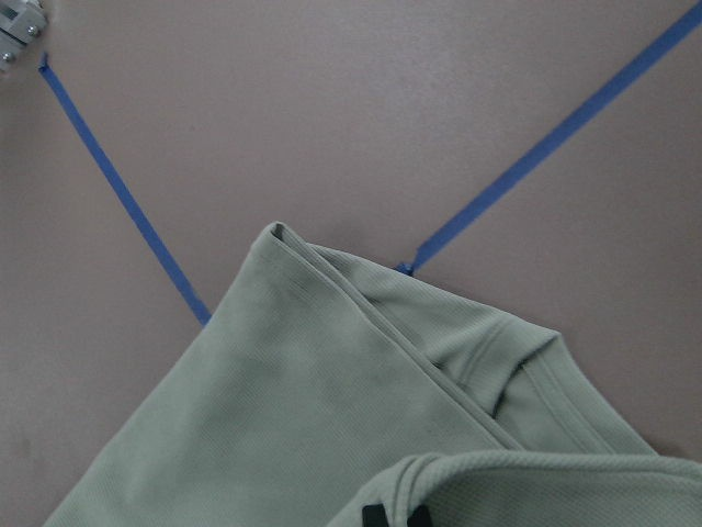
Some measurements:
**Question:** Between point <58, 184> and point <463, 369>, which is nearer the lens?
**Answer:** point <463, 369>

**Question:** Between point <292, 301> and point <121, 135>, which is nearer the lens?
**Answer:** point <292, 301>

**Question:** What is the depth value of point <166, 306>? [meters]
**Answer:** 0.354 m

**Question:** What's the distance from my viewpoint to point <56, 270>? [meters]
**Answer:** 0.391 m

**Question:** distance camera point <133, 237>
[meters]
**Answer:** 0.373 m

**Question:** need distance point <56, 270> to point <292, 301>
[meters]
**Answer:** 0.207 m

